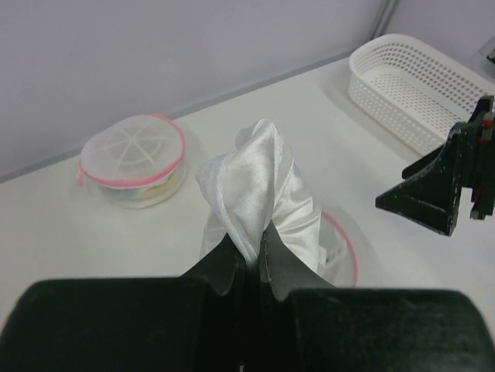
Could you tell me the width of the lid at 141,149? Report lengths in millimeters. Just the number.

166

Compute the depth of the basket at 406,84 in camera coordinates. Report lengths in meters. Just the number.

0.765

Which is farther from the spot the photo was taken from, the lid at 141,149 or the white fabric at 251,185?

lid

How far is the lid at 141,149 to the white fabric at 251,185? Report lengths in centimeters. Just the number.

40.9

